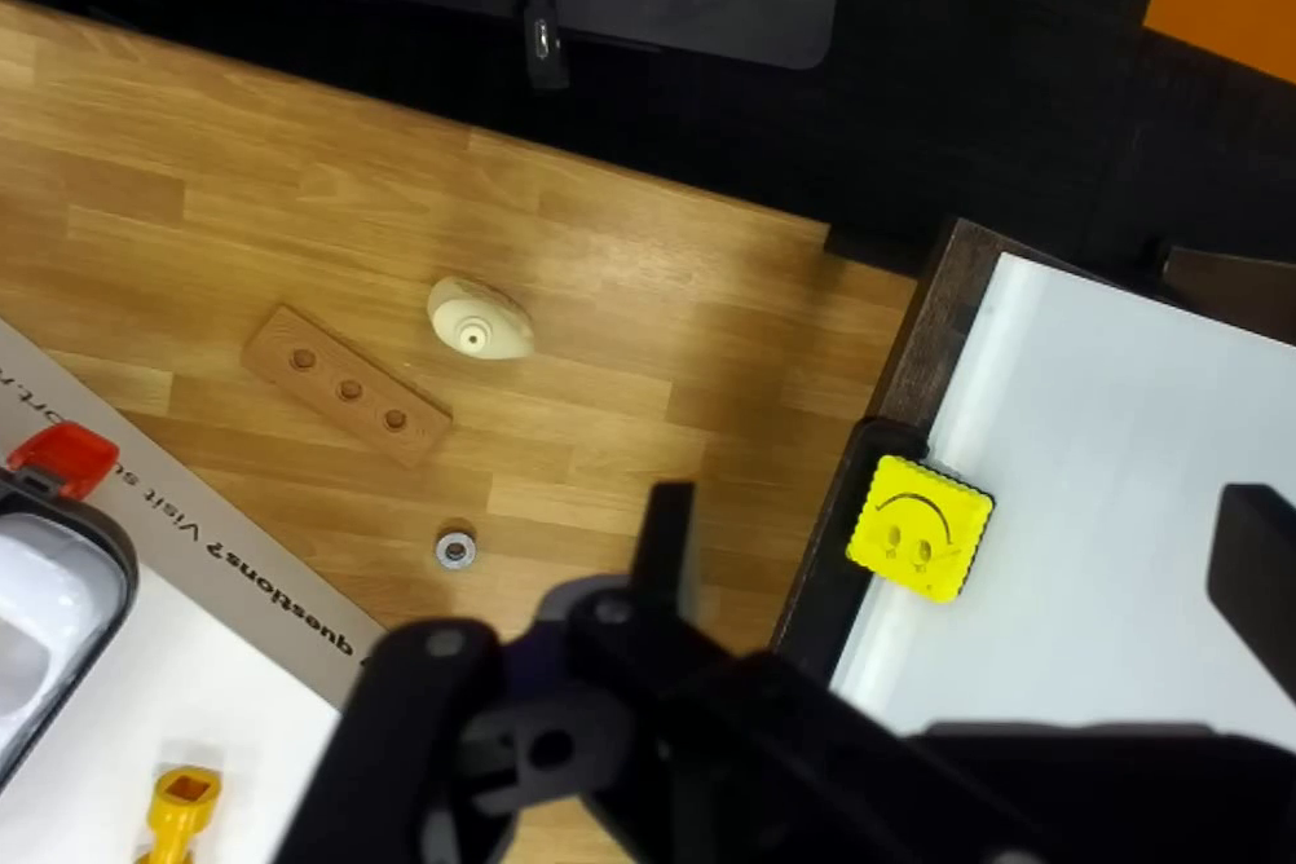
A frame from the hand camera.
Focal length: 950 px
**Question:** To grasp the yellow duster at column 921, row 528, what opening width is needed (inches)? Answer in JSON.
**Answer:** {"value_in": 2.1}

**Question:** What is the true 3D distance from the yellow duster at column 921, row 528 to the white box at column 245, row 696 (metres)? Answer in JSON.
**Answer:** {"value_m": 0.356}

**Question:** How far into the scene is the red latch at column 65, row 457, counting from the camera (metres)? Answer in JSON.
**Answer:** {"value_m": 0.419}

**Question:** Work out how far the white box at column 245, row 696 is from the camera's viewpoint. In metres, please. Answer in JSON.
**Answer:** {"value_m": 0.487}

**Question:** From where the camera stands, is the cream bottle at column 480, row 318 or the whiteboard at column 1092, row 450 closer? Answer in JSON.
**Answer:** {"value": "whiteboard"}

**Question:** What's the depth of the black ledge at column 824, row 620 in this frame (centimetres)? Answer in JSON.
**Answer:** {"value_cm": 45.5}

